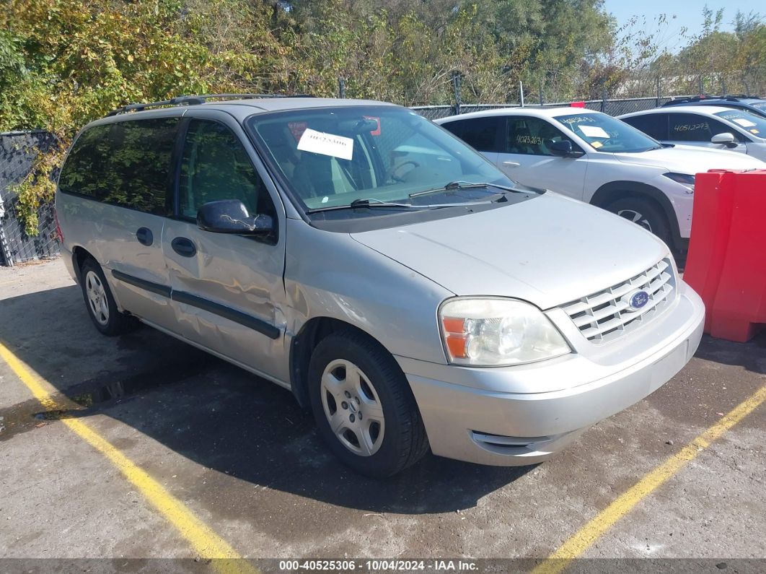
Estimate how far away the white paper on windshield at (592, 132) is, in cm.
765.6
